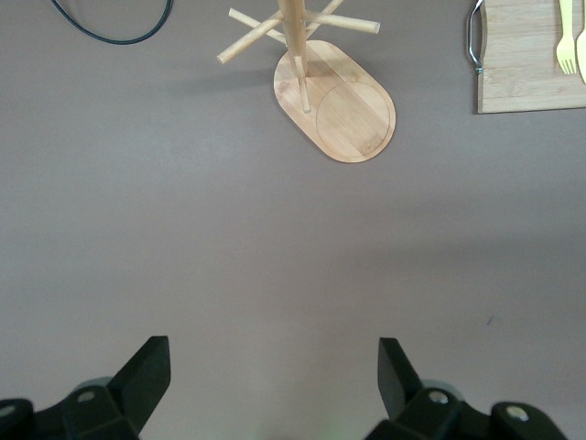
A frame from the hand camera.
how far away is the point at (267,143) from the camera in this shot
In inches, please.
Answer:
23.5 inches.
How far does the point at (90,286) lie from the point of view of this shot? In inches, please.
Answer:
25.5 inches.
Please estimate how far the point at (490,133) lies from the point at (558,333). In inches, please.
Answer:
14.8 inches.
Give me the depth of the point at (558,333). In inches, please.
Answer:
24.7 inches.
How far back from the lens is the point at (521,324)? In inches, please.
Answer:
24.7 inches.
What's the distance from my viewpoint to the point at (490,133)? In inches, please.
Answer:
22.8 inches.
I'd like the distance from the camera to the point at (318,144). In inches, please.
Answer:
23.1 inches.
